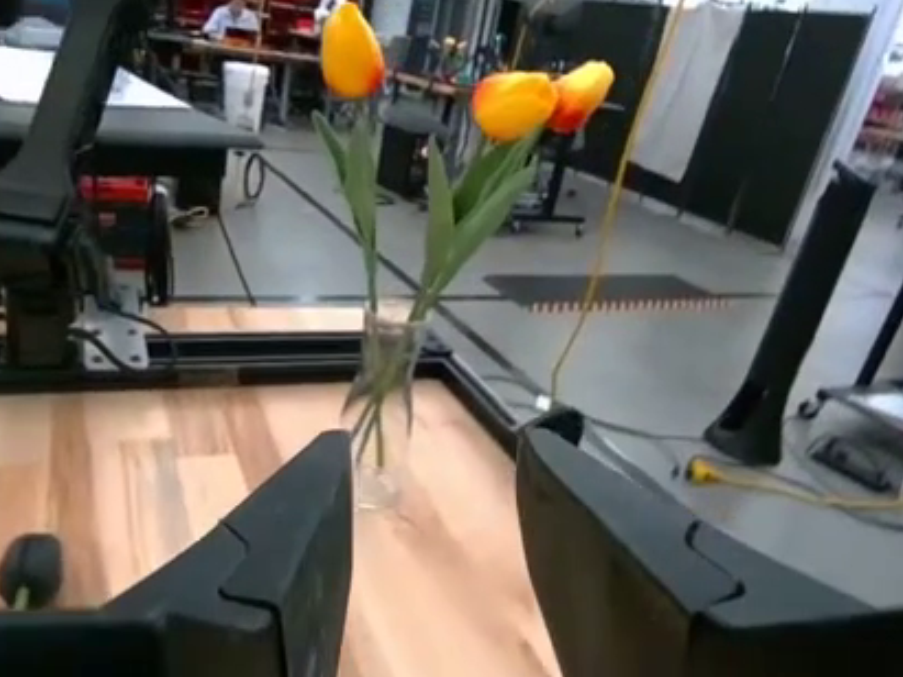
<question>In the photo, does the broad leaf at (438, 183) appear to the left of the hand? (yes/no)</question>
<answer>no</answer>
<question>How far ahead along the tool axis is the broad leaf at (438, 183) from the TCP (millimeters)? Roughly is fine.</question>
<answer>304</answer>
